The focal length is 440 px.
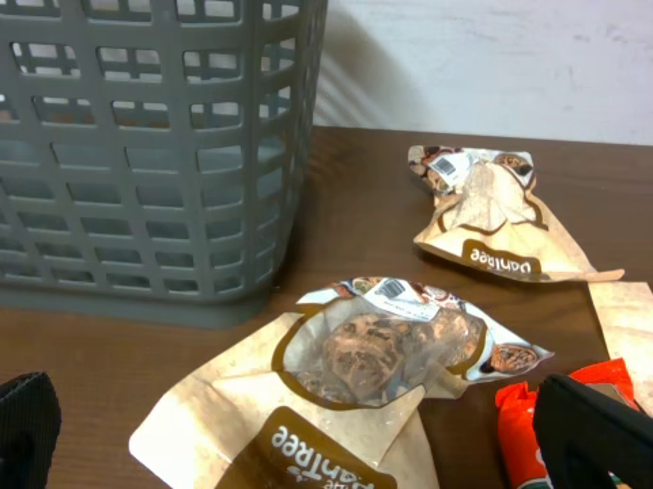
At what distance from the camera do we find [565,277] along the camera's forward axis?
0.363 meters

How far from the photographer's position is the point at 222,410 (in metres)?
0.213

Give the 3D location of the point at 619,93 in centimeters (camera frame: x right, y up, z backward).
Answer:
(37.6, 19.5, -56.6)

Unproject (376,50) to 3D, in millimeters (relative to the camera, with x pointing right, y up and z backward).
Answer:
(62, 243, -552)

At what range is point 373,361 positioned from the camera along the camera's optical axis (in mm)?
251

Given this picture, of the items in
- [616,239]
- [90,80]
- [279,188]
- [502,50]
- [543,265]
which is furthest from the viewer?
[502,50]

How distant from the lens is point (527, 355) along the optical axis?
10.56 inches

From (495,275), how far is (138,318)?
0.936 ft

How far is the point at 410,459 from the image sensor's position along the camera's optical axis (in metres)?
0.203

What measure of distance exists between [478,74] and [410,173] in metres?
0.174

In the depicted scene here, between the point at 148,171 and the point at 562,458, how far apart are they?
0.653 feet

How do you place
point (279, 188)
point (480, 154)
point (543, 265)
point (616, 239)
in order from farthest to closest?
point (480, 154), point (616, 239), point (543, 265), point (279, 188)

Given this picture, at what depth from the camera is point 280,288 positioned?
349 mm

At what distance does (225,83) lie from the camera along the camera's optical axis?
0.615 feet

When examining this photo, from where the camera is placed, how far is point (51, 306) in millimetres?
310

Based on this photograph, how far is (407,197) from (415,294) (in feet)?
0.599

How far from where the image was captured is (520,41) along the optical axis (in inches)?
21.10

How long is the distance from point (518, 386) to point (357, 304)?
0.105 metres

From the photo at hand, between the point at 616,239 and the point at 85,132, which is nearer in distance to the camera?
the point at 85,132

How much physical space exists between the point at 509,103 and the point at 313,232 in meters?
0.353

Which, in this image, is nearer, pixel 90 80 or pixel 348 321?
pixel 90 80

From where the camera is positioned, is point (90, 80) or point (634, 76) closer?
point (90, 80)

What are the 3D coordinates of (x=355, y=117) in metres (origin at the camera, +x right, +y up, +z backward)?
(0.040, 0.174, -0.604)
